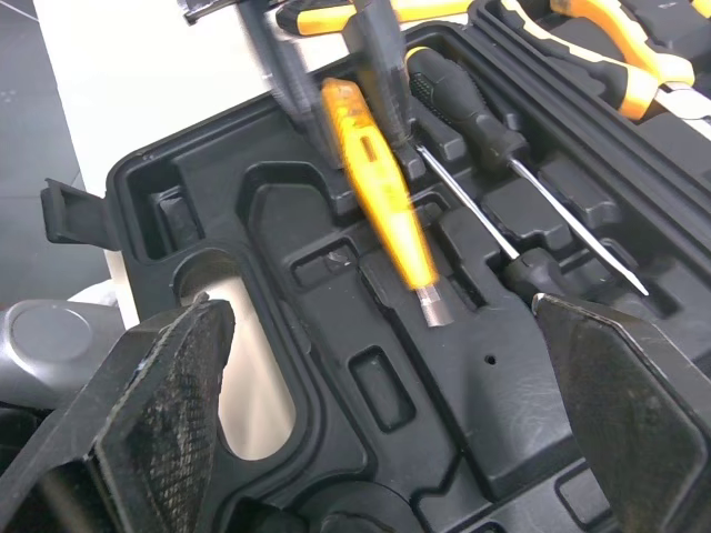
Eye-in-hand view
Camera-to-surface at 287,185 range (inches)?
8 inches
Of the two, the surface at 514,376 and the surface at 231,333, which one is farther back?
the surface at 514,376
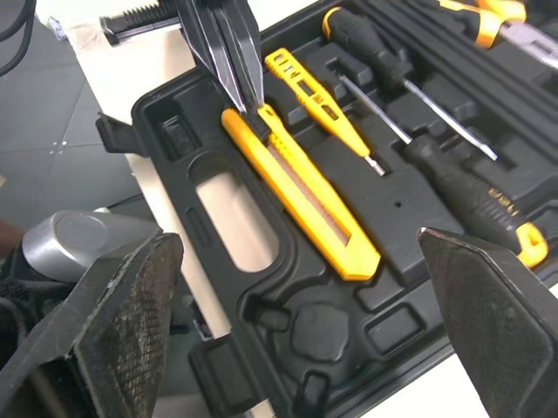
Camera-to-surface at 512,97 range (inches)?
7 inches
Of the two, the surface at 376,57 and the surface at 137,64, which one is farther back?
the surface at 137,64
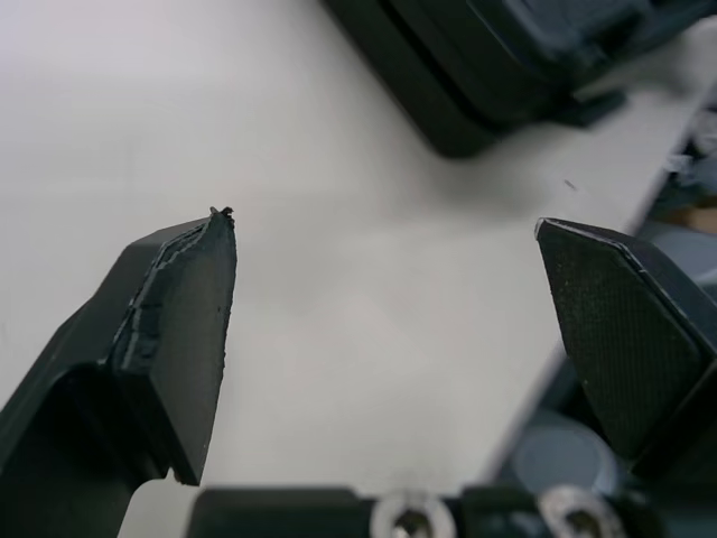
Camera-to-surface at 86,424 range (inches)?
2 inches
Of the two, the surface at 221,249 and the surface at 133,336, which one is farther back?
the surface at 221,249
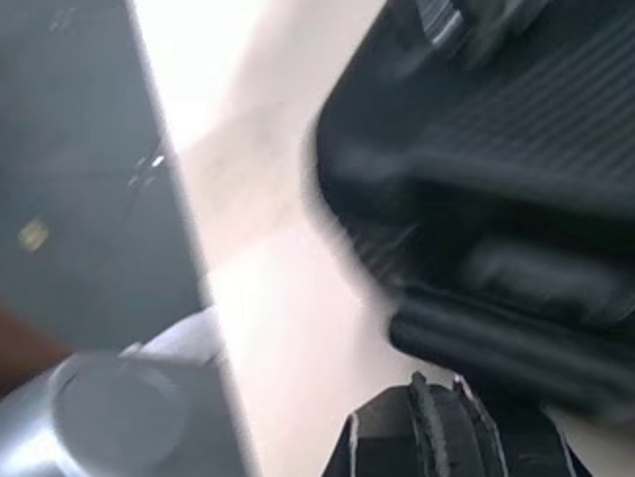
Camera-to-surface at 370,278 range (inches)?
4 inches
